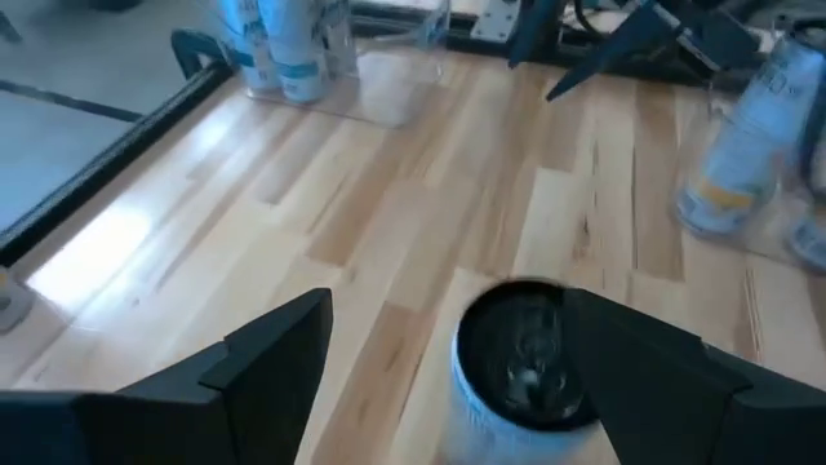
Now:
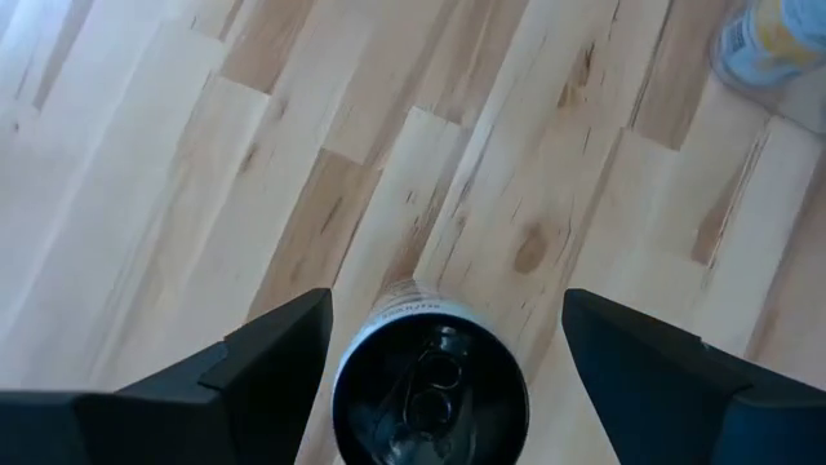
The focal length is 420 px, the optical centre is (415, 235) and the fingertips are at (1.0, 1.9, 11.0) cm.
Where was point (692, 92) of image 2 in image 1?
[674, 243]
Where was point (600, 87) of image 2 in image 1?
[601, 246]
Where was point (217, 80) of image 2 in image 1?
[302, 259]
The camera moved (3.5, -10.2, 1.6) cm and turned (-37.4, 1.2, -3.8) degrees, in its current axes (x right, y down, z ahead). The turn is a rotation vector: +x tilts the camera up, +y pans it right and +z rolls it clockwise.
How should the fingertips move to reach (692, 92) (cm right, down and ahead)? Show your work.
Same point in image 1: (674, 243)
Lens distortion: small
With the camera's turn undone = (674, 243) rotated by (37.4, -1.2, 3.8) degrees = (726, -47)
Shift in y = -47 - 92 = -139 px
Pixels from centre = -47 - 235 = -282 px
Depth = (focal length · move down - pixels from centre · move ahead) / shift = (420 · (-10.2) - (-282) · 1.6) / (-139) = (-4284 - (-451.2)) / (-139) = -3832.8 / (-139) = 27.6 cm
Right of the camera ≈ 18.5 cm
Down from the camera ≈ -9.6 cm
From the fingertips = (right, down, depth) - fingertips = (18.5, -9.6, 27.6) - (1.0, 1.9, 11.0) = (17.5, -11.5, 16.6) cm
Between the fingers? no
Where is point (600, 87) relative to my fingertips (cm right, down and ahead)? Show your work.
Same point in image 1: (601, 246)
Lens distortion: small
With the camera's turn undone = (601, 246) rotated by (37.4, -1.2, 3.8) degrees = (639, -50)
Shift in y = -50 - 87 = -137 px
Pixels from centre = -50 - 235 = -285 px
Depth = (focal length · move down - pixels from centre · move ahead) / shift = (420 · (-10.2) - (-285) · 1.6) / (-137) = (-4284 - (-456)) / (-137) = -3828 / (-137) = 27.9 cm
Right of the camera ≈ 12.4 cm
Down from the camera ≈ -10.0 cm
From the fingertips = (right, down, depth) - fingertips = (12.4, -10.0, 27.9) - (1.0, 1.9, 11.0) = (11.4, -11.9, 16.9) cm
Between the fingers? no
